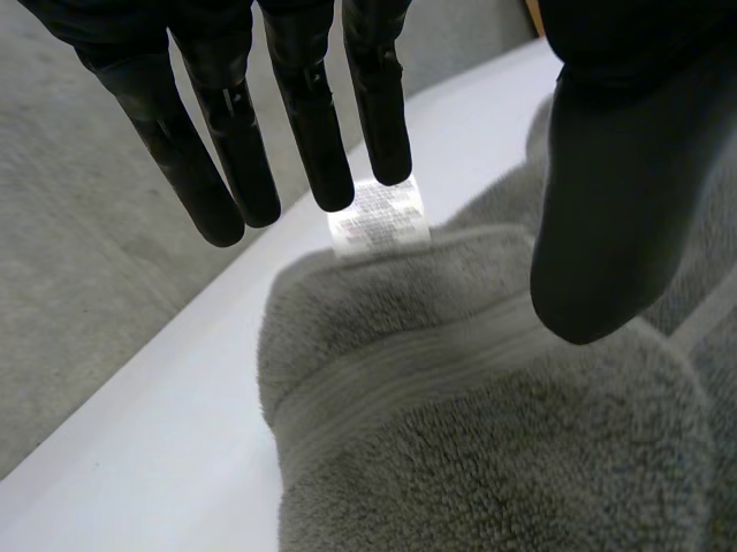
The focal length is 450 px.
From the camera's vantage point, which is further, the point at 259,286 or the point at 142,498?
the point at 259,286

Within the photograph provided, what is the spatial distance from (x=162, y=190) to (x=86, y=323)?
0.692ft

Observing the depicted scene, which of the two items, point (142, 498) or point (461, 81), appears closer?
point (142, 498)

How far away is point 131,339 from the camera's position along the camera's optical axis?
628 mm

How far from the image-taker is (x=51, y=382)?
57.0 cm

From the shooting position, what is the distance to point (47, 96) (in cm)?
56.7

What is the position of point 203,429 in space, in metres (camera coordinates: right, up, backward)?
(-0.137, -0.124, -0.371)

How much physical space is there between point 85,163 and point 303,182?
1.088 feet

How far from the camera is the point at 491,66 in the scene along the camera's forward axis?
80.0 centimetres

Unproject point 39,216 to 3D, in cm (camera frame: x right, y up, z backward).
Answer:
(-41.4, 7.9, -56.2)

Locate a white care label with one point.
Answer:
(379, 217)

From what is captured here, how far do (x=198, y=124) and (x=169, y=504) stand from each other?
1.803 ft

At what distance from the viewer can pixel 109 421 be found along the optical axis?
0.495 meters

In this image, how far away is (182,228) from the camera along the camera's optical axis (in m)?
0.670

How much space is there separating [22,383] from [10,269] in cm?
14.1

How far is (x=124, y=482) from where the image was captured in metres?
0.377

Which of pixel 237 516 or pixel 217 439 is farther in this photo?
pixel 217 439

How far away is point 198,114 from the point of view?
26.78 inches
